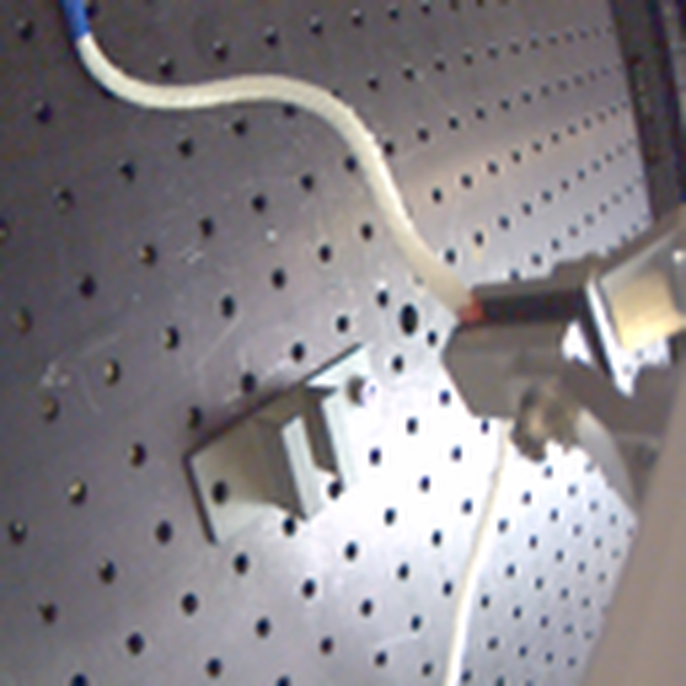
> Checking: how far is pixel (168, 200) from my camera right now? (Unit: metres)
Around 0.189 m.
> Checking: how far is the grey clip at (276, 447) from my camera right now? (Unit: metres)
Around 0.197 m.
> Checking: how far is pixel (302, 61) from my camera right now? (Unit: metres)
Around 0.221 m.
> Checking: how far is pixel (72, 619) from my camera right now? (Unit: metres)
Around 0.170 m.
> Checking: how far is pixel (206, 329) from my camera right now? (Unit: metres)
Around 0.200 m.
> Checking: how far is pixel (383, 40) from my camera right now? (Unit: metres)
Around 0.245 m.
